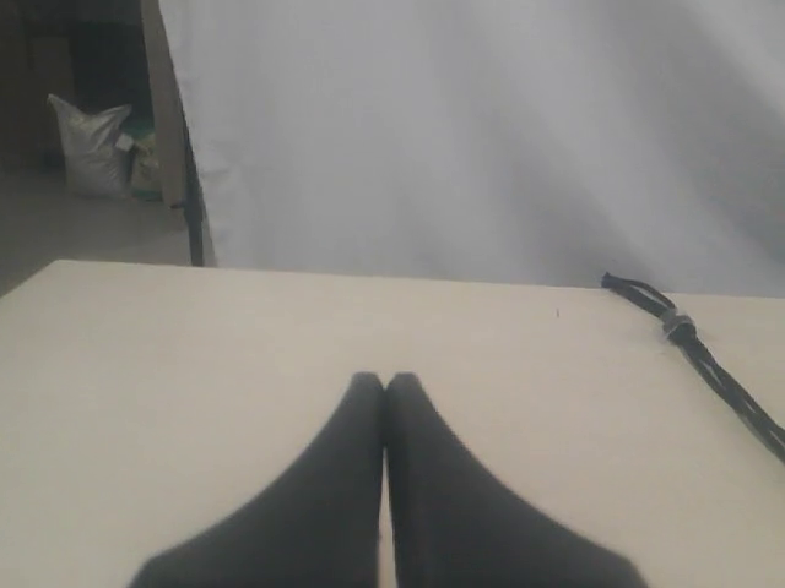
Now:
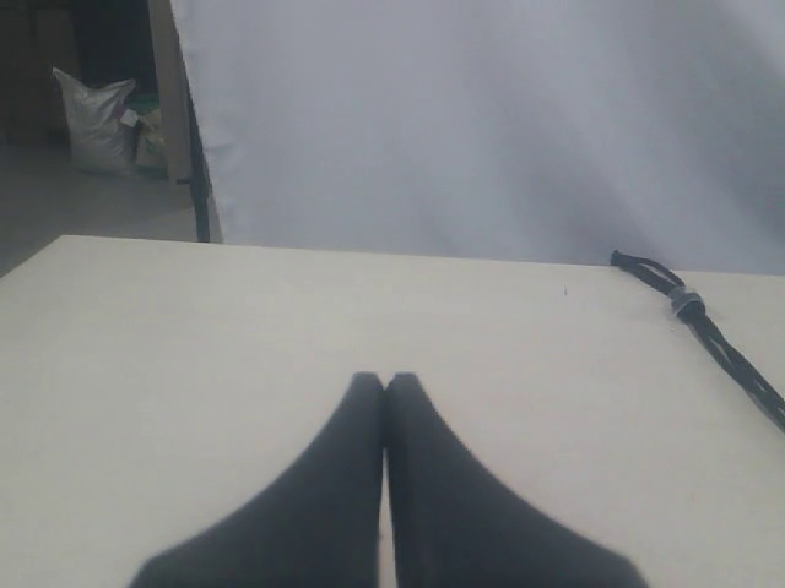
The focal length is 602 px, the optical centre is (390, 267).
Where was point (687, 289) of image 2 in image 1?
[678, 312]
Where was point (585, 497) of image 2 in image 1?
[578, 521]
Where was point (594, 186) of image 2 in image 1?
[584, 210]
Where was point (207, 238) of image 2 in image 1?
[201, 260]
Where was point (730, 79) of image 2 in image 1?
[715, 105]
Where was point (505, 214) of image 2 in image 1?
[498, 238]
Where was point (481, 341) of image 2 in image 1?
[474, 363]
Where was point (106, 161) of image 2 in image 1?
[101, 185]
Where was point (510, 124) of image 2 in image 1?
[501, 149]
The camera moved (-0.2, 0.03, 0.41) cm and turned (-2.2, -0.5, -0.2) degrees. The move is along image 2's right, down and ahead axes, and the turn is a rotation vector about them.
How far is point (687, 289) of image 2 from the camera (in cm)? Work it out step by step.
Same point in image 1: (678, 312)
Lens distortion: small
Without the rotation = (678, 312) rotated by (2.2, 0.5, 0.2) degrees = (684, 290)
Shift in x = 684 − 687 = -3 px, too small to triangulate
Depth ≈ 62.8 cm
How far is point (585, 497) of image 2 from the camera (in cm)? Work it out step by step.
Same point in image 1: (578, 521)
Lens distortion: small
Without the rotation = (578, 521) rotated by (2.2, 0.5, 0.2) degrees = (580, 495)
Shift in x = 580 − 585 = -5 px, too small to triangulate
Depth ≈ 38.7 cm
